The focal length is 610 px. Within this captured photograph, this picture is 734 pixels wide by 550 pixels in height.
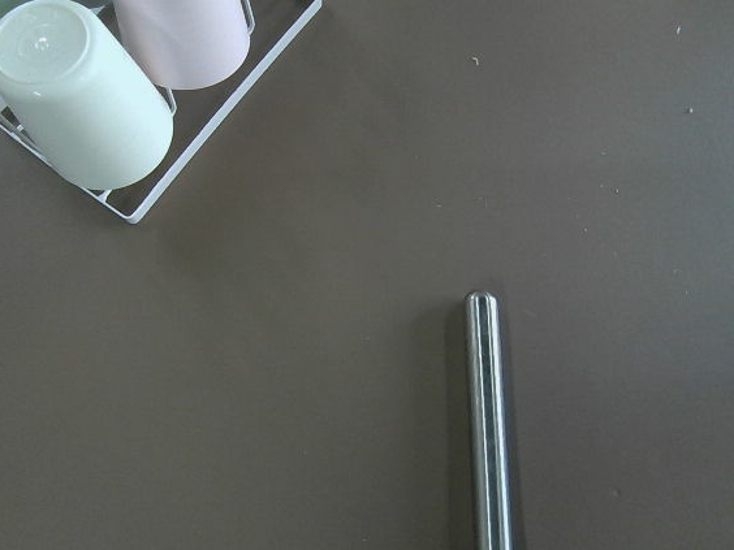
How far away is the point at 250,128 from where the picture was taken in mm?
450

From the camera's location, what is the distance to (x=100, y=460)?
1.311ft

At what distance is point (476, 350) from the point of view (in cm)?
41.7

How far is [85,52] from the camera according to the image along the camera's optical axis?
0.279 meters

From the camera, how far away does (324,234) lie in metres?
0.440

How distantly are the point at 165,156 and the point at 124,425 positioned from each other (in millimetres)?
191

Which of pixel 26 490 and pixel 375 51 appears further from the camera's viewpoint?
pixel 375 51

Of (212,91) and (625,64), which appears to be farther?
(625,64)

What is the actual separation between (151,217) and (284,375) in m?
0.147

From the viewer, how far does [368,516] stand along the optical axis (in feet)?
1.340

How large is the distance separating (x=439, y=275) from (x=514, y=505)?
165 mm

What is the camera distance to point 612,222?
1.514 feet

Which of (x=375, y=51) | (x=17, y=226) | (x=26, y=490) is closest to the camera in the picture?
(x=26, y=490)

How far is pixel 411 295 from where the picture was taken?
438 millimetres

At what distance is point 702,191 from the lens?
0.472 meters

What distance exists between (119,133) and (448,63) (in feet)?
0.877

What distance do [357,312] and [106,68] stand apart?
22.6cm

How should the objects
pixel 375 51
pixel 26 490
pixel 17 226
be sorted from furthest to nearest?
pixel 375 51 → pixel 17 226 → pixel 26 490

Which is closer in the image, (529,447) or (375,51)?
(529,447)

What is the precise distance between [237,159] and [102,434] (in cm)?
21.2

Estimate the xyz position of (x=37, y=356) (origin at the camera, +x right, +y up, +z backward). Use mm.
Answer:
(-223, -55, -407)

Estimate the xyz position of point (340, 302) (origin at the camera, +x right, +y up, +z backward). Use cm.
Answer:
(-1.9, -1.9, -43.2)

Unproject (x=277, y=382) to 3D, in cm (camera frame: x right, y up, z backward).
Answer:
(-6.2, -7.5, -41.9)
